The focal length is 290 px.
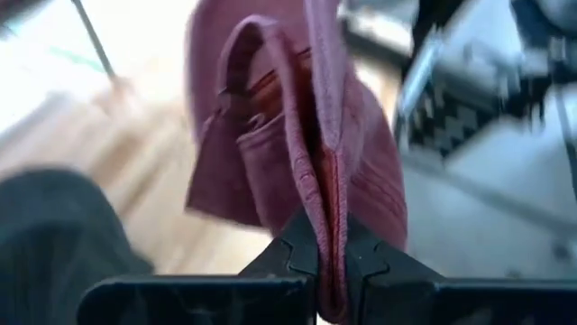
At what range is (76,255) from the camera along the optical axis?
31.2 cm

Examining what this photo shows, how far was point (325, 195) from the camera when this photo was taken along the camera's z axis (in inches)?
3.45

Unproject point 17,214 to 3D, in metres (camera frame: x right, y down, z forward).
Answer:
(-0.305, 0.055, 0.323)

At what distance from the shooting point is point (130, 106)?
0.473m

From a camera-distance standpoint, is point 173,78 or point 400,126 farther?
point 400,126

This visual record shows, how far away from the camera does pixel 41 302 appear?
0.957 ft

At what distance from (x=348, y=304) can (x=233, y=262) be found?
1.148 ft

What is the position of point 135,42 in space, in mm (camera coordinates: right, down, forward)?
(-290, -229, 543)

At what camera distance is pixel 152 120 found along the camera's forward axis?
0.469 meters

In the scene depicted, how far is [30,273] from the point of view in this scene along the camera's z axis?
293mm

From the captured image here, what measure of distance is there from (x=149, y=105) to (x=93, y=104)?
8.2 cm

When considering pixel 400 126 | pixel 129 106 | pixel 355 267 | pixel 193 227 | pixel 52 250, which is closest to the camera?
pixel 355 267

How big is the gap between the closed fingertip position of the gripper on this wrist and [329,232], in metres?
0.031

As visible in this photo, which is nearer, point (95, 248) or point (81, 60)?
point (95, 248)

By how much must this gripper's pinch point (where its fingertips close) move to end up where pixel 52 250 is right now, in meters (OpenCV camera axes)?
(-0.264, 0.072, 0.199)

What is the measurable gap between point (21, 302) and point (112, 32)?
1.532 feet

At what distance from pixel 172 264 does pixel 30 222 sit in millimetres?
160

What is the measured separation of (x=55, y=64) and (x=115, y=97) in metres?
0.117

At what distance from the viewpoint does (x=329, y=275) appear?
7.5cm

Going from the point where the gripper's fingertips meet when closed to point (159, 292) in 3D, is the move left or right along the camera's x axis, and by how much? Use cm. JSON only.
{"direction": "left", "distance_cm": 2.6}

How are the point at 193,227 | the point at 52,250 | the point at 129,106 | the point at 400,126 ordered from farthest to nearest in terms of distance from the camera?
the point at 400,126 > the point at 129,106 > the point at 193,227 > the point at 52,250

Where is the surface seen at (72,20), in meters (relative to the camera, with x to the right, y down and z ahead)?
(-0.403, -0.268, 0.534)

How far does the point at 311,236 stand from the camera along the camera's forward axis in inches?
2.91

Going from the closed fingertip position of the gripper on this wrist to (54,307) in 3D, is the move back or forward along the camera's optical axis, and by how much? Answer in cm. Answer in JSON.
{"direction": "forward", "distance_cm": 18.3}

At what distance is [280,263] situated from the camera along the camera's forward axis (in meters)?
0.061

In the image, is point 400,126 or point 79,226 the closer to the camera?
point 79,226

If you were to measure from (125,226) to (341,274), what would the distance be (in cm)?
39.0
